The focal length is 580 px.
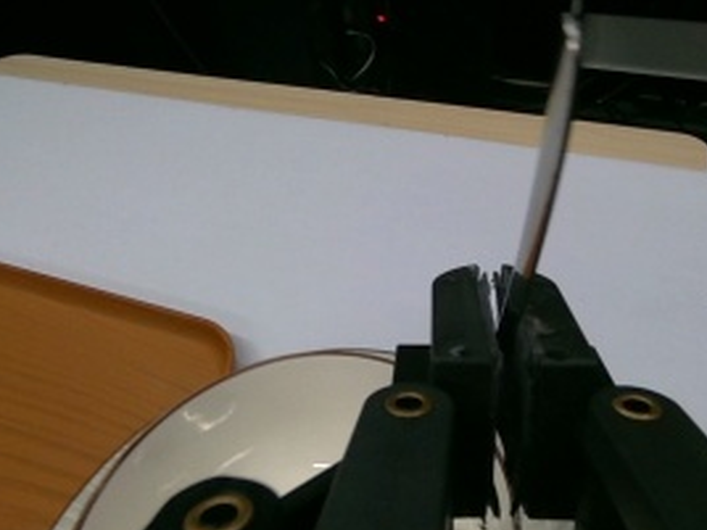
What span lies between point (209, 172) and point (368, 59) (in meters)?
1.438

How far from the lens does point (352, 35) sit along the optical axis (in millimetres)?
1766

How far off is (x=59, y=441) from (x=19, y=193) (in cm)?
25.1

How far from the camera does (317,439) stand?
19.4cm

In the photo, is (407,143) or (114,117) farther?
(114,117)

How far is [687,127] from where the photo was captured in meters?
1.797

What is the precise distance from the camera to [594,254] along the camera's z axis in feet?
1.055

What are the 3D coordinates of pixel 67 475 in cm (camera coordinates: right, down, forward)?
(-11.8, 8.8, 25.5)

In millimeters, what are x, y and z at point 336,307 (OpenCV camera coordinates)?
(-8, 23, 314)

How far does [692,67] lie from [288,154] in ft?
4.851

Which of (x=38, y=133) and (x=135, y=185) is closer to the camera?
(x=135, y=185)

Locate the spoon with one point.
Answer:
(544, 172)

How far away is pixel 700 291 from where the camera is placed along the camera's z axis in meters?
0.288

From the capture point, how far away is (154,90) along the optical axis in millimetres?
618

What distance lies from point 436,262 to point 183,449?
19.0 centimetres

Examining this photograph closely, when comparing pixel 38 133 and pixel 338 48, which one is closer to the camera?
pixel 38 133

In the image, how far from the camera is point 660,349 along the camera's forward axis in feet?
0.860

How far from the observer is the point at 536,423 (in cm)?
7.3
